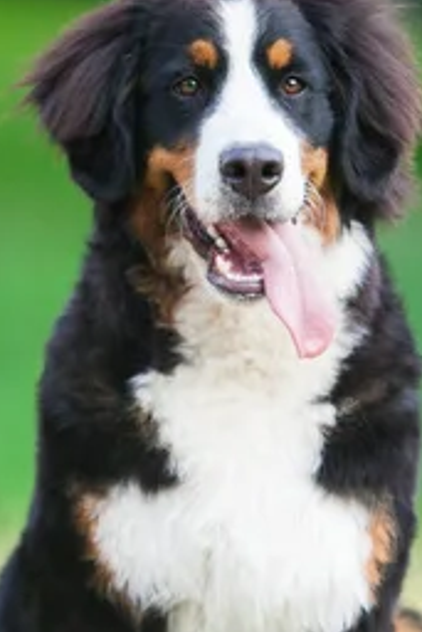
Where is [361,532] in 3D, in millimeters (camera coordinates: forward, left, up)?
(5453, -273, -391)

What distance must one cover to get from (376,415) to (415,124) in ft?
1.93

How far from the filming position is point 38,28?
26.7 meters

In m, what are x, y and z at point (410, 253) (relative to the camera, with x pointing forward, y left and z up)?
(18.41, -1.22, 0.38)

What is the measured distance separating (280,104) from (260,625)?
37.1 inches

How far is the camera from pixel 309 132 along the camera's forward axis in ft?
18.0

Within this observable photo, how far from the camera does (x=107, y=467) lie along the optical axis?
5439 millimetres

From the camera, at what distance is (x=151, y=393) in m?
5.48

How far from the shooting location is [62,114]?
18.5 feet

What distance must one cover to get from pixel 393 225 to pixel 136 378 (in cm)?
60

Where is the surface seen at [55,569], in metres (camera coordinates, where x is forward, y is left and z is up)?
(5.49, 0.28, -0.46)

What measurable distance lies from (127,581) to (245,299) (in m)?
0.55

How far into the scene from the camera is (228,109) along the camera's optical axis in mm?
5396

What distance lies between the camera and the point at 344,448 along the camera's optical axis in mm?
5469

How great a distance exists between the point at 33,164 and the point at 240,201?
18.7m

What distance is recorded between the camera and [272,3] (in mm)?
5562

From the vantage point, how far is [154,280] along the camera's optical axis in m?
5.53

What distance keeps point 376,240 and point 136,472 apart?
673mm
